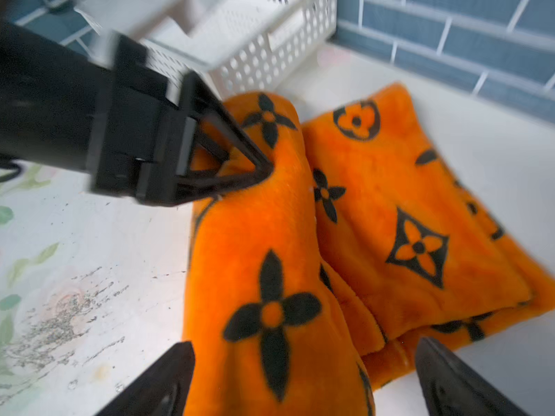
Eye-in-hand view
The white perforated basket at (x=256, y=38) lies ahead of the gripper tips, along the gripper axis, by 25.4 cm.
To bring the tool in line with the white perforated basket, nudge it left.
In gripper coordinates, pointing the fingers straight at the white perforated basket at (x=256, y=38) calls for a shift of 4.8 cm left and 13.6 cm up.
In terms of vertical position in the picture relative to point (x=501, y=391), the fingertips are further up.
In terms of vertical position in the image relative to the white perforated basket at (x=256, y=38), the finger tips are further down.
